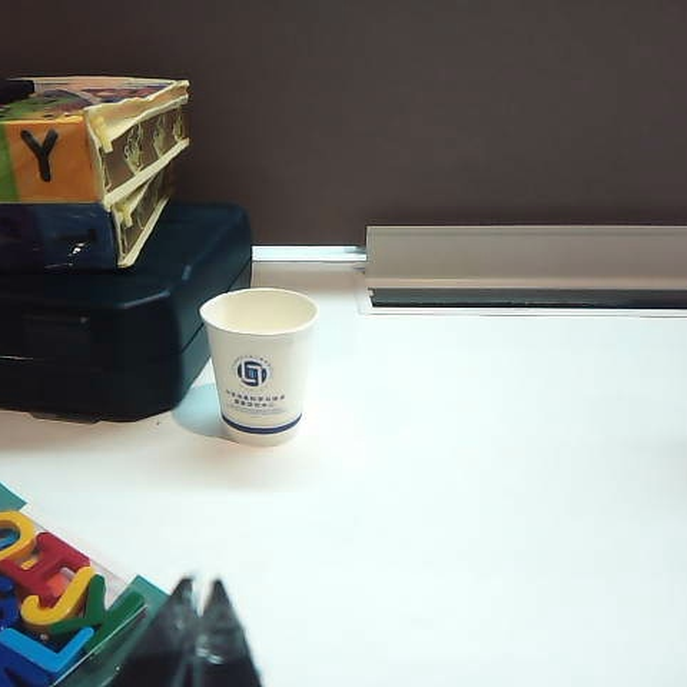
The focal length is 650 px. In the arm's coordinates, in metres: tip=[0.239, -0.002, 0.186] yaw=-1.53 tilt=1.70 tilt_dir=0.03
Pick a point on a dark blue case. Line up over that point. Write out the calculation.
Dark blue case: at (20, 329)
Where the gripper would land: below the image
Gap right in the image ≈ -0.157 m
Gap up in the image ≈ 0.331 m
Image right, in the arm's axes = (cos(yaw), sin(yaw)) = (cos(-1.53), sin(-1.53)) = (0.041, -0.999)
Image up, in the arm's axes = (-sin(yaw), cos(yaw)) = (0.999, 0.041)
Move = gap right * image right + gap up * image up = -0.157 * (0.041, -0.999) + 0.331 * (0.999, 0.041) = (0.324, 0.170) m
Target = tip + move = (0.239, -0.002) + (0.324, 0.170) = (0.563, 0.168) m
Distance to move = sqrt(0.324^2 + 0.170^2) = 0.366 m
Lined up before moving (within 0.02 m)? 0.366 >= 0.02, so no
